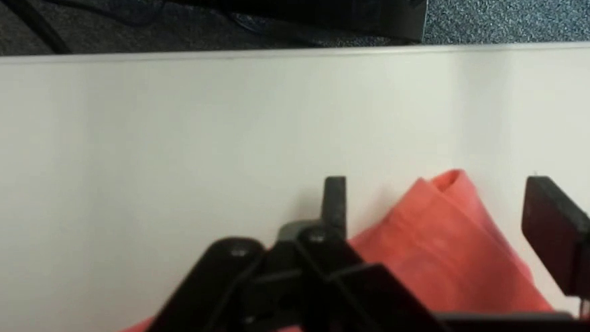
<question>Estimate depth: the shirt at <448, 259>. Measure in cm.</question>
<answer>17.6</answer>
<question>closer to camera: the surface at <47, 232> or the surface at <401, 28>?</question>
<answer>surface at <47, 232></answer>
<question>Calculate the distance from the shirt at <448, 259> to the surface at <192, 200>. Measure in cm.</question>
<answer>9.7</answer>
